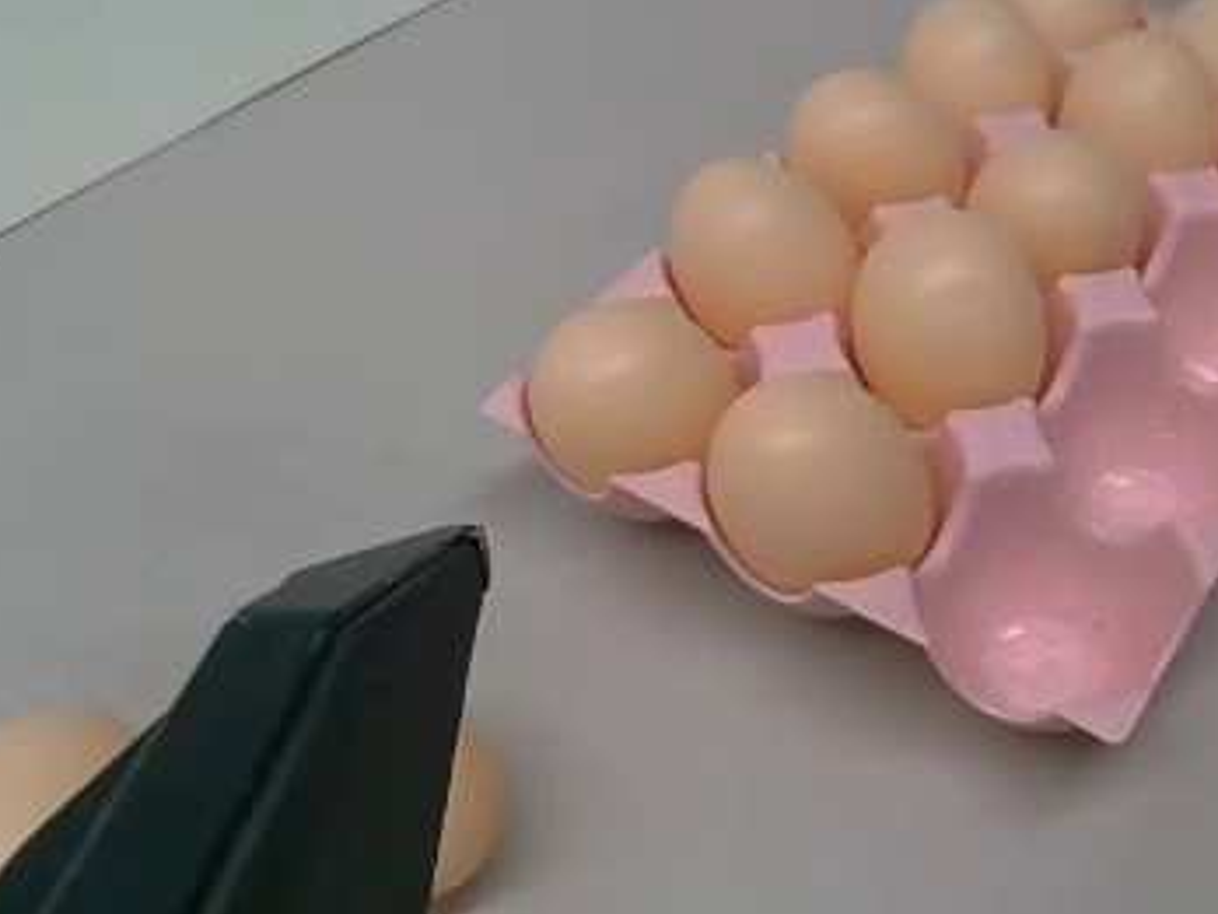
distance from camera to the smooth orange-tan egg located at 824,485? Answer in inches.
Around 9 inches.
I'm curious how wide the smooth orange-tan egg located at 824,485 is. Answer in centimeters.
4 centimeters, roughly.
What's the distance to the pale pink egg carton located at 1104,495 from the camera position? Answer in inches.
Close to 11 inches.
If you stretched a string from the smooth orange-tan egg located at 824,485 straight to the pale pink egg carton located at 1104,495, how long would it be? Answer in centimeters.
Best guess: 7 centimeters.
